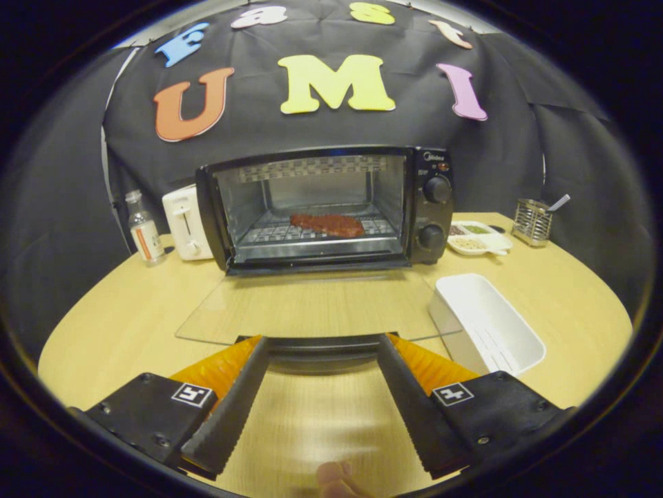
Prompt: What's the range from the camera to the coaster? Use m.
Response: not visible

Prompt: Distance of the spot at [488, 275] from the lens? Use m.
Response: about 0.287 m

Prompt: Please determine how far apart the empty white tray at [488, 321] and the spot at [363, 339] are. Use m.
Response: about 0.153 m

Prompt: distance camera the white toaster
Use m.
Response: about 0.351 m

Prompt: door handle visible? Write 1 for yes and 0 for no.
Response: 1

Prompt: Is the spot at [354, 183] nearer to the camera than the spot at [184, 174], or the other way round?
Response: the spot at [354, 183]

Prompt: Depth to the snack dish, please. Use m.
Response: about 0.372 m

